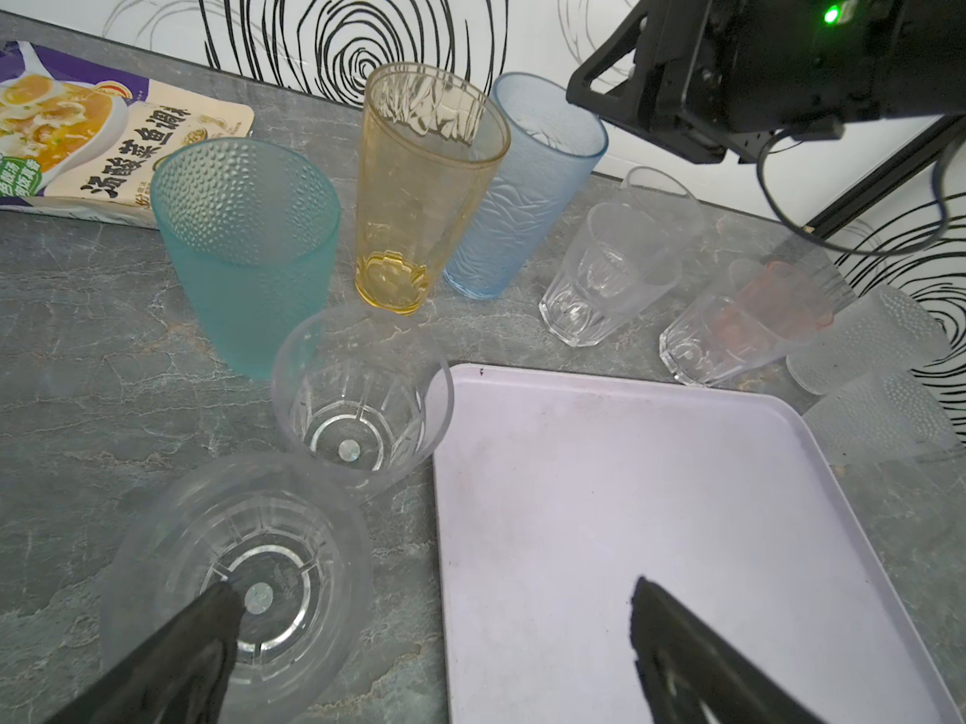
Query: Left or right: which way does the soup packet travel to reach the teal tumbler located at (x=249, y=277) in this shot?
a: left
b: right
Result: b: right
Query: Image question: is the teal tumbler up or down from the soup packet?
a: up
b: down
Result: b: down
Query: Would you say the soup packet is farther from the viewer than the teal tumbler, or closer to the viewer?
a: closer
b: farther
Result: b: farther
